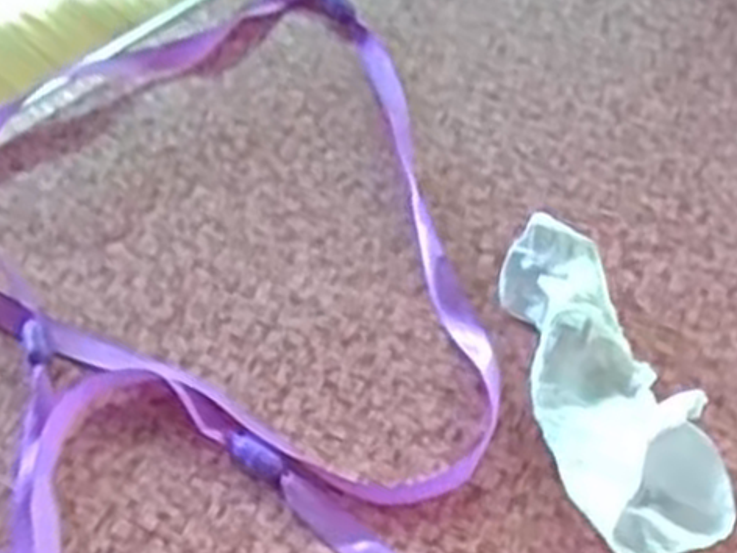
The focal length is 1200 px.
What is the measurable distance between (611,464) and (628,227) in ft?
0.31

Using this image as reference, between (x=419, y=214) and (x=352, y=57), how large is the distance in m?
0.08

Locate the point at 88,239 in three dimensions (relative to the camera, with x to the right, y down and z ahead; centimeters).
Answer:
(-8.9, -1.2, 39.1)

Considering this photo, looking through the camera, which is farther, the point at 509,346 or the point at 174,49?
the point at 174,49

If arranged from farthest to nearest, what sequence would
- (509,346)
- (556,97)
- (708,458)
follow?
(556,97), (509,346), (708,458)

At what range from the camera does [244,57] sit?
436mm

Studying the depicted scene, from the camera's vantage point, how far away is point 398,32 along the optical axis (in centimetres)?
43.5

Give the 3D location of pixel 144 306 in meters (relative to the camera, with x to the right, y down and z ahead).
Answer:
(-0.069, 0.009, 0.375)

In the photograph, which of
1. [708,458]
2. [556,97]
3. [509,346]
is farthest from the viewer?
[556,97]

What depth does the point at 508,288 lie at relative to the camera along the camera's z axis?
35.8cm

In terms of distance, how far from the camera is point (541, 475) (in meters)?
0.33

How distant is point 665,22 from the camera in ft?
1.41

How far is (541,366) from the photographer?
1.103 feet

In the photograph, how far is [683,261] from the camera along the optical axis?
14.48 inches

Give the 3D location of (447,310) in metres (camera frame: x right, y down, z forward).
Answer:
(0.024, 0.010, 0.362)

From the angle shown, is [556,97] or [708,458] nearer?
[708,458]

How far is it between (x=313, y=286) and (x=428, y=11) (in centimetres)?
12.8

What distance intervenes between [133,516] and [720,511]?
15.9 cm

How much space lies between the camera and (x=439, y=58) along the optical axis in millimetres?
428

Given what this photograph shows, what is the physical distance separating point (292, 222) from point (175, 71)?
0.268 feet

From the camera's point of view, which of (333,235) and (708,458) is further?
(333,235)

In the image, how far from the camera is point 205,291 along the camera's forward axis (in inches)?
14.84

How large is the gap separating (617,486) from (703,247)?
0.10 meters
